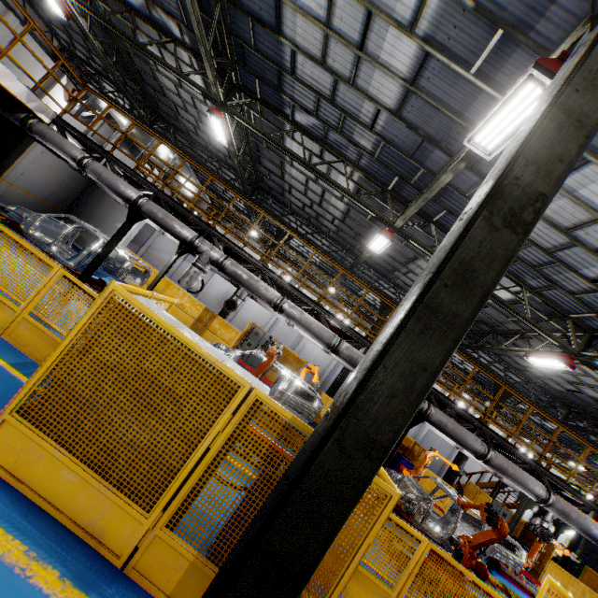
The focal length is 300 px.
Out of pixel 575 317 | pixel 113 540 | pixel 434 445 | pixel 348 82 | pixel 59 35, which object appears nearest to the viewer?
pixel 113 540

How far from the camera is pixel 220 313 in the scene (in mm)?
17219

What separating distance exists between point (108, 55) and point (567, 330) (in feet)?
81.8

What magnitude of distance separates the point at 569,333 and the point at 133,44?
18.5m

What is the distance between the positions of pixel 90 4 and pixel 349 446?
1865cm

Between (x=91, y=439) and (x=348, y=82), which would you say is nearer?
(x=91, y=439)

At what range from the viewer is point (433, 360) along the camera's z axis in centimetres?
216

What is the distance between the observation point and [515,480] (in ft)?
26.7

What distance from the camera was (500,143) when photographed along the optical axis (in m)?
5.11

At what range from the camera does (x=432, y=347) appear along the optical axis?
2.17 metres

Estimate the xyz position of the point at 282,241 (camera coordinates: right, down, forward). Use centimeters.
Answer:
(-50, -177, 920)

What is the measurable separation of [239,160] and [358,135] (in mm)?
6907

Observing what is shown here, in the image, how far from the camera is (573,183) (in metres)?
6.50

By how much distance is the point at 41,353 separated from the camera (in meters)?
5.19

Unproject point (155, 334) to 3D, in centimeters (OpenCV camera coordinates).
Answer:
(-161, 40, 337)

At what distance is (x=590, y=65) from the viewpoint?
2.48m

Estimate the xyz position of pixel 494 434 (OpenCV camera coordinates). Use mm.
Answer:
(5754, 3969, 8789)

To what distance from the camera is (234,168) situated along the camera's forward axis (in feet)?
60.3

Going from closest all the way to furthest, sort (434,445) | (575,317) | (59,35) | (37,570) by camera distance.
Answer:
(37,570)
(575,317)
(59,35)
(434,445)

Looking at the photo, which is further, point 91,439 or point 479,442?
point 479,442

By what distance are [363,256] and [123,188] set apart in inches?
395

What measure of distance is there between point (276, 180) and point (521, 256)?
1182cm

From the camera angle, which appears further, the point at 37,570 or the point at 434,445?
the point at 434,445
